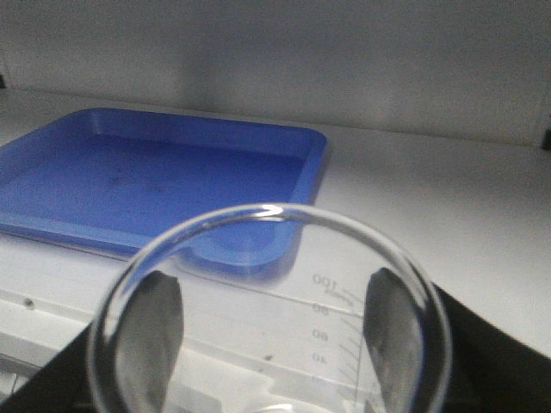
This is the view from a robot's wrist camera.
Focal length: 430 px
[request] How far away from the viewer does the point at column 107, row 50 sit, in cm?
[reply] approximately 66.4cm
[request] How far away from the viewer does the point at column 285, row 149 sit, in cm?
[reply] approximately 50.5cm
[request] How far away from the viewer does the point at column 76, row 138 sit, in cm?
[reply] approximately 52.6cm
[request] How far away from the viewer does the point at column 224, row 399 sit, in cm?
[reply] approximately 22.5cm
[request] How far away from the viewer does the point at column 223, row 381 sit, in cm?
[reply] approximately 23.2cm
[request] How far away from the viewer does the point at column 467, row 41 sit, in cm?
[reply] approximately 52.0cm
